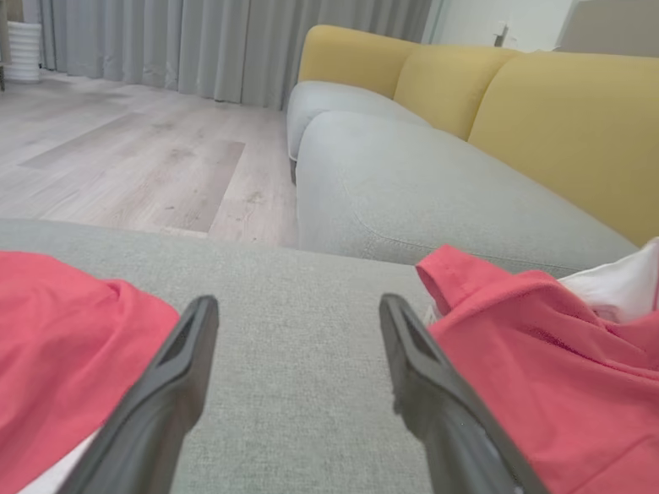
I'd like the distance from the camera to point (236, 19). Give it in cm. 326.2 cm
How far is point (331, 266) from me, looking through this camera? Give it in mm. 382 mm
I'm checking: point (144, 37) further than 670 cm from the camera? No
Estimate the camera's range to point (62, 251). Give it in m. 0.311 m
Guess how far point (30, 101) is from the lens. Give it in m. 2.225 m
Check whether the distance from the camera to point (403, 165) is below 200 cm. Yes
